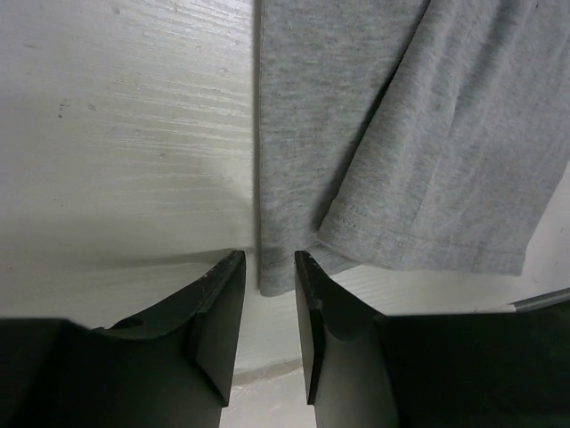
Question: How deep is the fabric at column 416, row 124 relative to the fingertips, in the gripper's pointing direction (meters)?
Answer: Roughly 0.058 m.

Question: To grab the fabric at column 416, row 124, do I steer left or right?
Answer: Right.

